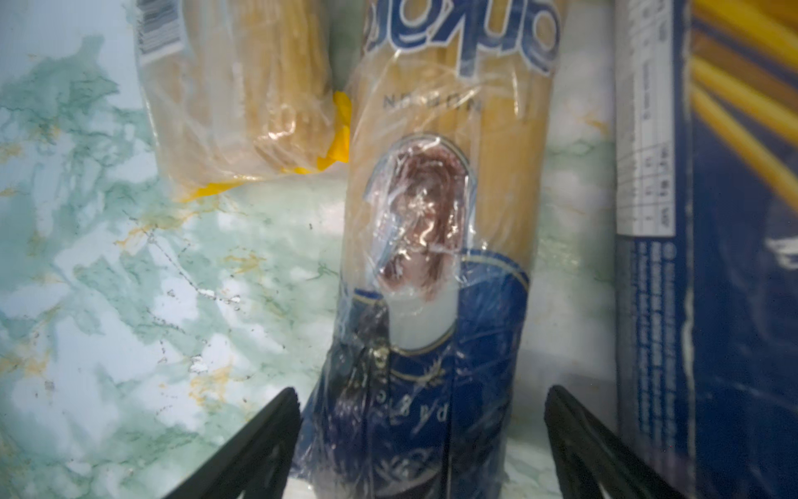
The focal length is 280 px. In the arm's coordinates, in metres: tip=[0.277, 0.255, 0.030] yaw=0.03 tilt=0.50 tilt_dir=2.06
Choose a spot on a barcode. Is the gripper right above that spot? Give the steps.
Barcode: at (151, 49)
Spot straight below the gripper: (428, 375)
Offset right in the picture ≈ -0.086 m
Offset up in the picture ≈ 0.111 m
Picture right, in the arm's axes = (cos(yaw), sin(yaw)) = (cos(0.03), sin(0.03)) = (1.000, 0.030)
Picture up, in the arm's axes = (-sin(yaw), cos(yaw)) = (-0.030, 1.000)
Move = offset right × picture right + offset up × picture up = -0.086 × (1.000, 0.030) + 0.111 × (-0.030, 1.000) = (-0.089, 0.108) m
New position = tip + move = (0.277, 0.255) + (-0.089, 0.108) = (0.188, 0.363) m
Length of the move = √((-0.089)² + 0.108²) = 0.140 m
Lined up (within 0.02 m)? 0.140 ≥ 0.02, so no
